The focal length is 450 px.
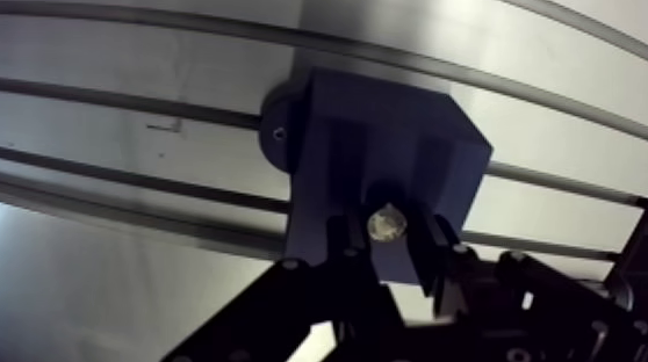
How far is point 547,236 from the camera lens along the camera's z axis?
278 mm

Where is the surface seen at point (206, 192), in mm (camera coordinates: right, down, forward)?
(-71, 7, 265)

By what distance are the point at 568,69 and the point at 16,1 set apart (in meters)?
0.325

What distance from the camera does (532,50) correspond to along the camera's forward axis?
21.8 centimetres

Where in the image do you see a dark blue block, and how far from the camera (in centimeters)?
(398, 146), 17.0 centimeters

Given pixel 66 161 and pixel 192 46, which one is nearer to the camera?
pixel 192 46

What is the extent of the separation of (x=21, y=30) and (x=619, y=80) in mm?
360

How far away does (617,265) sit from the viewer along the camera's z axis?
0.982 feet

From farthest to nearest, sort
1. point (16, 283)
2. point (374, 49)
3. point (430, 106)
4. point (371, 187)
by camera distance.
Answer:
point (16, 283) → point (374, 49) → point (430, 106) → point (371, 187)

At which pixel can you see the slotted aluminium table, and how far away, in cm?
(108, 81), 22.4 cm

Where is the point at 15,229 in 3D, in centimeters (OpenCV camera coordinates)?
(-21.9, 3.5, 26.0)

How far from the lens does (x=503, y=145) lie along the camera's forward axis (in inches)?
9.67

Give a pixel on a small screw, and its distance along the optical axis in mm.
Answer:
(280, 132), 233 mm

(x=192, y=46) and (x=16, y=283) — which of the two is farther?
(x=16, y=283)

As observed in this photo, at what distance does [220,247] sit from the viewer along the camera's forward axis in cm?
26.9

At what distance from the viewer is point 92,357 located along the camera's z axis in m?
0.326

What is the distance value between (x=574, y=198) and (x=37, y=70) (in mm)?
348

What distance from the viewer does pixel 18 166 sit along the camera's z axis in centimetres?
25.0

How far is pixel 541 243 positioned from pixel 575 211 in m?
0.033

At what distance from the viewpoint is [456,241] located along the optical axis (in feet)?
0.503
